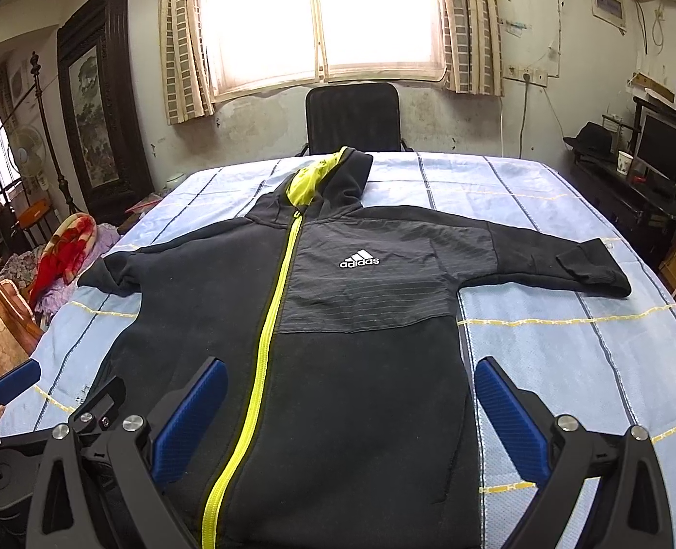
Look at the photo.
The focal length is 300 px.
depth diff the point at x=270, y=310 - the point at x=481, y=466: 13.0cm.
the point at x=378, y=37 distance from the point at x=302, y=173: 103.9cm.
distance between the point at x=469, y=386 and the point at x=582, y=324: 15.9cm.
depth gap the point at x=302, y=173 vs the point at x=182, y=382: 25.4cm.
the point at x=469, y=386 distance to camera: 20.5cm.
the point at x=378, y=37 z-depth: 100.3cm.
